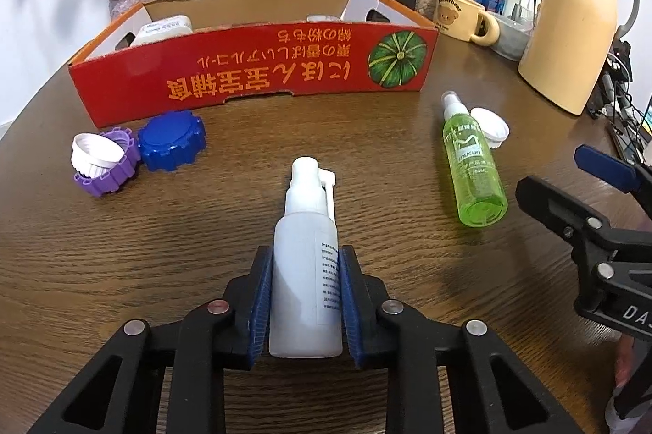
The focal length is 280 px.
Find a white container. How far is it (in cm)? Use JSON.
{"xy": [305, 329], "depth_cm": 8.9}
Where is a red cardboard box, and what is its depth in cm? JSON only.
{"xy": [254, 41], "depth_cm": 18.8}
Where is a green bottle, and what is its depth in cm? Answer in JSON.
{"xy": [478, 188], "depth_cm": 13.8}
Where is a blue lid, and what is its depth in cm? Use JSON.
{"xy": [172, 138], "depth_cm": 17.4}
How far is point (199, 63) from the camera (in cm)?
19.2
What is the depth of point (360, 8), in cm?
33.6
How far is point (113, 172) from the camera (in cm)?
15.0
